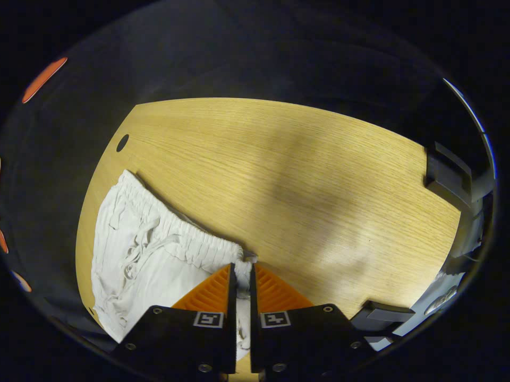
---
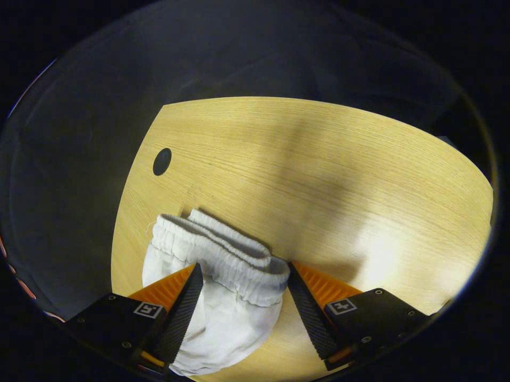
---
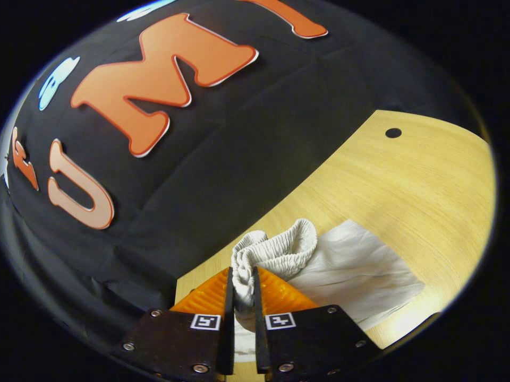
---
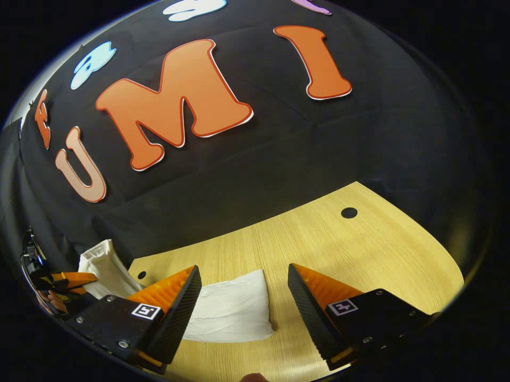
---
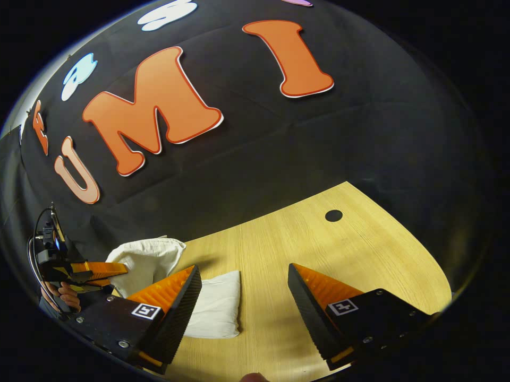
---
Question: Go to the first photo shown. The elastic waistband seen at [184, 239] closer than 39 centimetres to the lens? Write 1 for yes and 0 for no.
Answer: 1

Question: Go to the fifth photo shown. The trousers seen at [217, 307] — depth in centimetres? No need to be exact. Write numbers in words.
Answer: Thirty-one centimetres

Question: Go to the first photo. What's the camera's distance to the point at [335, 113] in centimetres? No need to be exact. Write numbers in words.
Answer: Seventeen centimetres

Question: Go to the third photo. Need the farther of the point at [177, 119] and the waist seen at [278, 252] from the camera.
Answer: The point at [177, 119]

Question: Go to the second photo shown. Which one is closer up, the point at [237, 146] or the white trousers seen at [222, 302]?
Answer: The white trousers seen at [222, 302]

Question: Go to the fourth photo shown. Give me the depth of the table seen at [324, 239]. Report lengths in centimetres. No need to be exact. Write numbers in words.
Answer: Forty-four centimetres

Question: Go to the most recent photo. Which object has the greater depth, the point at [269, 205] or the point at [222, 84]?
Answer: The point at [269, 205]

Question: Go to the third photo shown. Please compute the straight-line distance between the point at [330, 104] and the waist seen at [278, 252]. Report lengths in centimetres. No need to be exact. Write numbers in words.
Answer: Forty-eight centimetres

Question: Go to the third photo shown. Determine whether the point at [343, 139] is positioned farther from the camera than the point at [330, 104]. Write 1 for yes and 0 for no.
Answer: 1

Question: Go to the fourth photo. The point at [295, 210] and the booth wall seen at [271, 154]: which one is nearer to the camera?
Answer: The booth wall seen at [271, 154]

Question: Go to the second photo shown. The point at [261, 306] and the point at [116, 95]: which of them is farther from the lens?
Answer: The point at [116, 95]

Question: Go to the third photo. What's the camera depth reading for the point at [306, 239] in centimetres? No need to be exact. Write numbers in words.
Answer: Sixteen centimetres

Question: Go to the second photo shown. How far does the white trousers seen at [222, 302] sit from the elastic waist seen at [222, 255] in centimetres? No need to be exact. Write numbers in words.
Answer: Six centimetres

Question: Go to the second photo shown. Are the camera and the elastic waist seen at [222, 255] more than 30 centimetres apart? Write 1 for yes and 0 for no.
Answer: 0

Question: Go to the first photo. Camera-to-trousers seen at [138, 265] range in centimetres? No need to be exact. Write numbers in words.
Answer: Seventeen centimetres

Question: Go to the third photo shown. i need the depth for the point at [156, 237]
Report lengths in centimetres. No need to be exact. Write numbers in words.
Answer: Forty-eight centimetres

